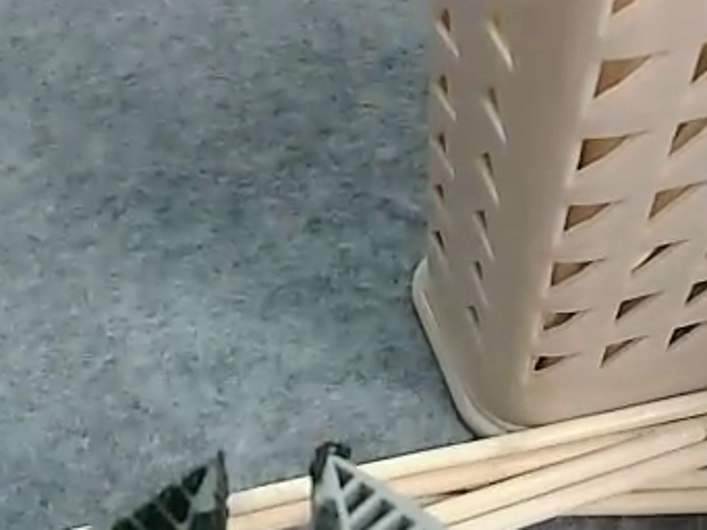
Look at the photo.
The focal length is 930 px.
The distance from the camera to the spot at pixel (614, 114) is 16.1 cm.
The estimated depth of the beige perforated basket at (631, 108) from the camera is 16.0 cm.
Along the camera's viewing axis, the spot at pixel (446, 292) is 24.2 cm out.
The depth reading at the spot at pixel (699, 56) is 15.6 cm.
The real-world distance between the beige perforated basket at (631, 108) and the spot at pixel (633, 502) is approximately 9.9 cm.
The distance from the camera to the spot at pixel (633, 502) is 21.7 cm.
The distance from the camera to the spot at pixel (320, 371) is 25.3 cm.
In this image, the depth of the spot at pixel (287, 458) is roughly 23.4 cm.
